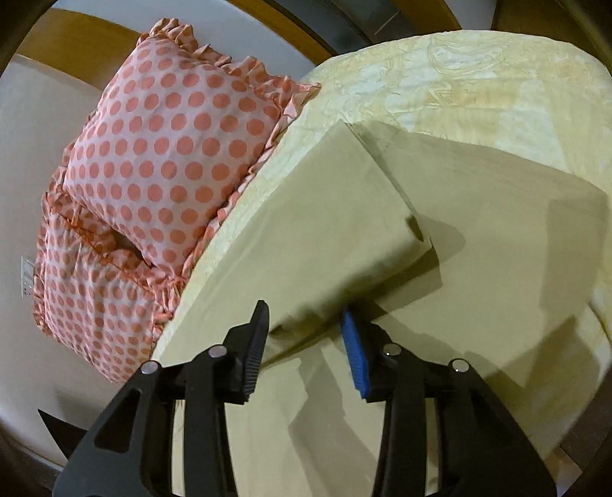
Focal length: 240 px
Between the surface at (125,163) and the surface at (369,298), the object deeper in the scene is the surface at (125,163).
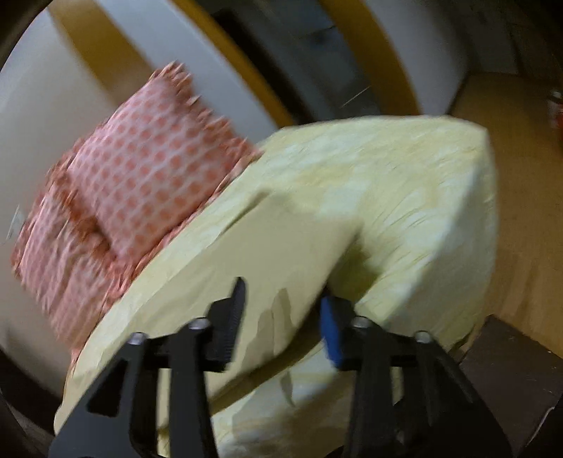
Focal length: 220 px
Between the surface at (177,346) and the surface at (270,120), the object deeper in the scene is the surface at (270,120).
